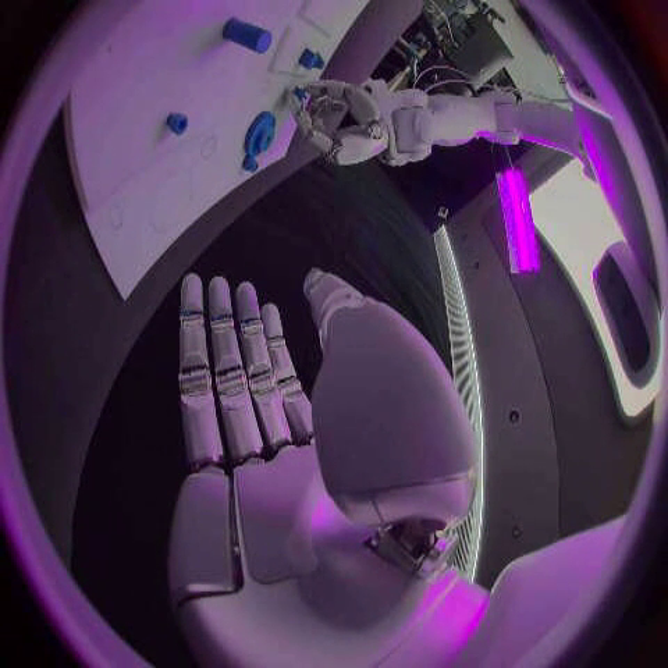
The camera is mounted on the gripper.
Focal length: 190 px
Camera-to-spot at pixel (478,263) range?
Answer:
Around 209.4 centimeters
At what distance from the camera does the spot at pixel (266,162) appear?
Answer:
Around 29.9 centimeters
Which is farther from the spot the photo was taken from, the spot at pixel (192,176) or the spot at pixel (473,361)?
Answer:
The spot at pixel (473,361)
How far off is the spot at pixel (478,263) from the spot at pixel (473,361)?
Answer:
Around 121.8 centimeters
Farther one, the spot at pixel (188,187) or the spot at pixel (482,276)?
Answer:
The spot at pixel (482,276)
